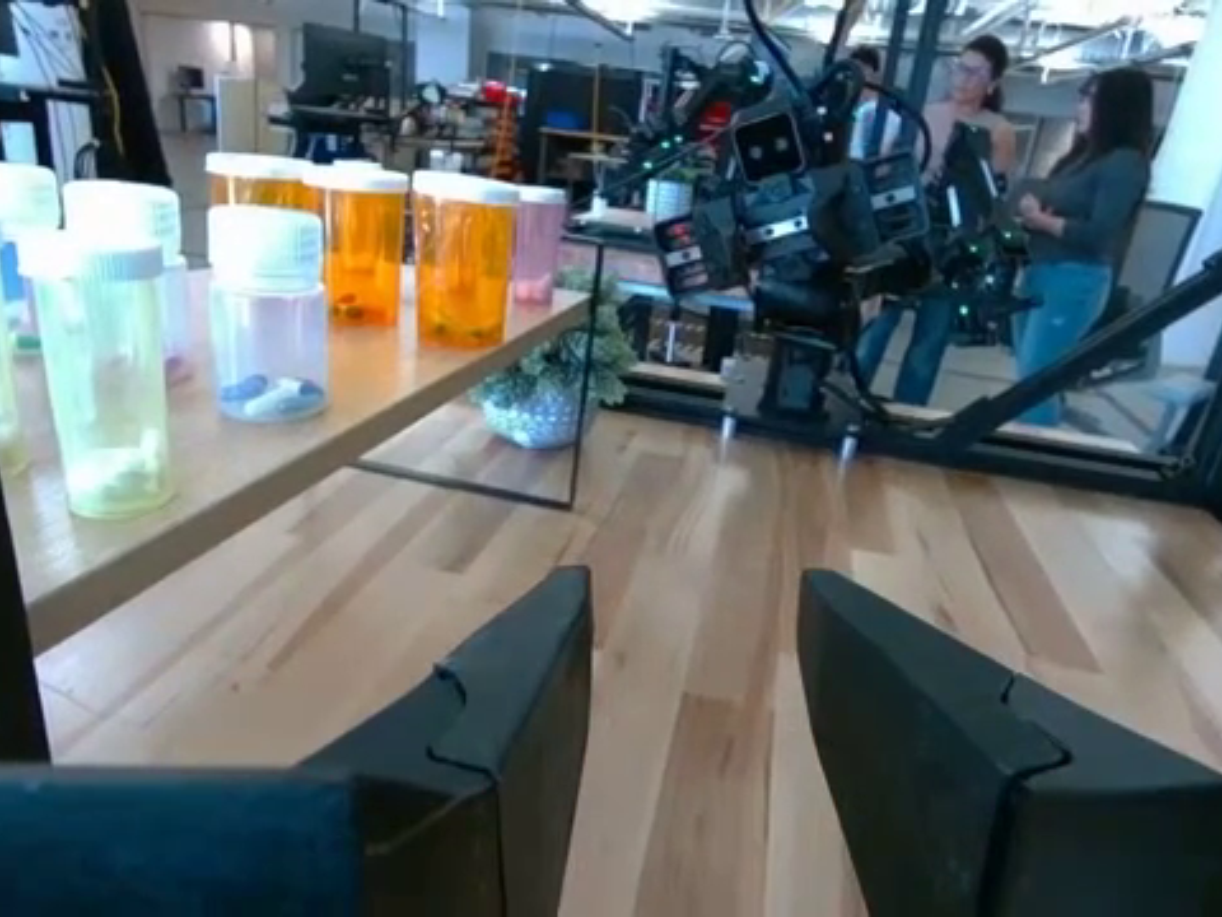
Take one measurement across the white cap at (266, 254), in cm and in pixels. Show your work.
Real span ≈ 2.4 cm
Edges: (266, 207), (266, 289)
Apparent span = 289 − 207 = 82 px
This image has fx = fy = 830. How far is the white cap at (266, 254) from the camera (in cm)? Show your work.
Distance = focal length × real span ÷ apparent span = 830 × 2.4 ÷ 82 = 24.3 cm
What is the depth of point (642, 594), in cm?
47.1
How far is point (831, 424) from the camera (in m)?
0.74
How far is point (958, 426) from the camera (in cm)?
72.8
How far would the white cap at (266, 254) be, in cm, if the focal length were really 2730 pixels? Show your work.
Distance = focal length × real span ÷ apparent span = 2730 × 2.4 ÷ 82 = 79.9 cm
